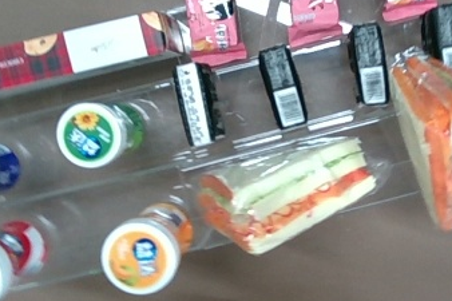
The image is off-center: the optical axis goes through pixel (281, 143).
so where's the sandwich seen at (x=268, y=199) relative to the camera? x, y, z please, in mm, axes x right, y down, z forward.
(-9, 40, 365)
